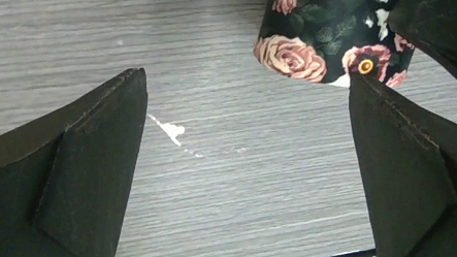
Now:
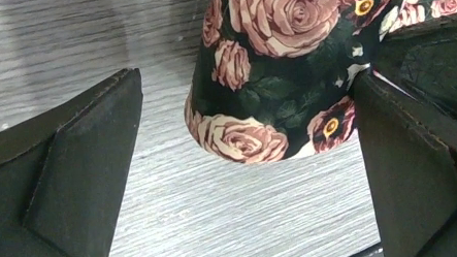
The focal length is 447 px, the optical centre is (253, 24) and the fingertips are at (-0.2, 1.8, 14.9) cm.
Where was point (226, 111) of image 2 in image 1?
[279, 32]
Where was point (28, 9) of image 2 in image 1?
out of view
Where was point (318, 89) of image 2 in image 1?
[350, 22]
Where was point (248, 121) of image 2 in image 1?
[294, 40]
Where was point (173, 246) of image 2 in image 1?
[231, 180]
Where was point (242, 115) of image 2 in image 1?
[291, 35]
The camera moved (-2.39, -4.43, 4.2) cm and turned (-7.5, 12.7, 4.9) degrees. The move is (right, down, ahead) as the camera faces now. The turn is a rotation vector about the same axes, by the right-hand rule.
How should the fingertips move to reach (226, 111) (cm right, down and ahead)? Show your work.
Match in image 1: (279, 32)
Lens distortion: small
Corrected for the turn = (279, 32) rotated by (7.5, -12.7, -4.9) degrees = (177, -25)
Parallax in y = -25 - 111 = -136 px
Pixels from centre = -25 - 24 = -49 px
Depth = (focal length * move down - pixels from centre * move ahead) / parallax = (447 * (-4.43) - (-49) * 4.2) / (-136) = (-1980.21 - (-205.8)) / (-136) = -1774.41 / (-136) = 13.0 cm
Right of the camera = (x - centre x) * depth / focal length = (226 - 253) * 13.0 / 447 = -0.8 cm
Down from the camera = (y - centre y) * depth / focal length = (111 - 24) * 13.0 / 447 = 2.5 cm
From the fingertips = (right, down, depth) - fingertips = (-0.8, 2.5, 13.0) - (-0.2, 1.8, 14.9) = (-0.6, 0.7, -1.9) cm
If I closed now, would that point be between the fingertips? yes
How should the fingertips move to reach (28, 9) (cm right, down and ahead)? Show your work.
Match in image 1: out of view, so can't triangulate
Depth ~ 13.6 cm
Right of the camera = (x - centre x) * depth / focal length = (28 - 253) * 13.6 / 447 = -6.8 cm
Down from the camera = (y - centre y) * depth / focal length = (9 - 24) * 13.6 / 447 = -0.5 cm
From the fingertips = (right, down, depth) - fingertips = (-6.8, -0.5, 13.6) - (-0.2, 1.8, 14.9) = (-6.6, -2.3, -1.3) cm
If I closed now, would that point be between the fingertips? no
